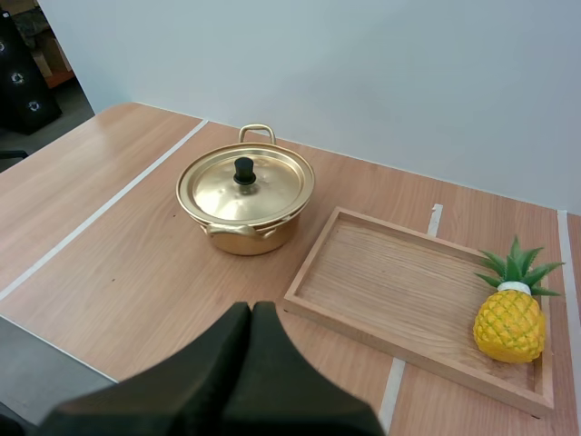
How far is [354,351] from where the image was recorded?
366 mm

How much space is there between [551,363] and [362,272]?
0.201 m

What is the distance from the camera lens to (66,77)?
216.3cm

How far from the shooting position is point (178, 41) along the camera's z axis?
59.3cm

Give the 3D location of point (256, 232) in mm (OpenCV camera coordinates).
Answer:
(-40, 13, 389)

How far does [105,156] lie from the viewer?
0.614 meters

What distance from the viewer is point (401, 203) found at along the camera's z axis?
1.708 feet

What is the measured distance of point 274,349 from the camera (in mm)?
83

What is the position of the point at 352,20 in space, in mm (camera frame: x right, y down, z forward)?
(77, -260, 456)

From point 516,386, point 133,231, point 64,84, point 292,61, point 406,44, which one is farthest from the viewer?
point 64,84

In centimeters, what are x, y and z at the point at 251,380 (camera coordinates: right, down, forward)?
(-0.8, 3.0, 6.7)

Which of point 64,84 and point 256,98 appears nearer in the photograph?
point 256,98

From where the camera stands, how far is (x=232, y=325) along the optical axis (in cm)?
9.5

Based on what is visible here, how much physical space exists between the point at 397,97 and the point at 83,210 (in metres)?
0.485

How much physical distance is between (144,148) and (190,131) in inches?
3.51

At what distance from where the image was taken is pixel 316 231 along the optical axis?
19.12 inches

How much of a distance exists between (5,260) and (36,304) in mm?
100

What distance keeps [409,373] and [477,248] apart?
20.4 cm

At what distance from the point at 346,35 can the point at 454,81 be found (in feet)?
0.506

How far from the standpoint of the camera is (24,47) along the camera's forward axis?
1761 mm

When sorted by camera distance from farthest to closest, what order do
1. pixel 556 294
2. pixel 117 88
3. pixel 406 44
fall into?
1. pixel 117 88
2. pixel 406 44
3. pixel 556 294

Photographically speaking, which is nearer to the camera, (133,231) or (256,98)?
(133,231)

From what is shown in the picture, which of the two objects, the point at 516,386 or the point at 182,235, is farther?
the point at 182,235
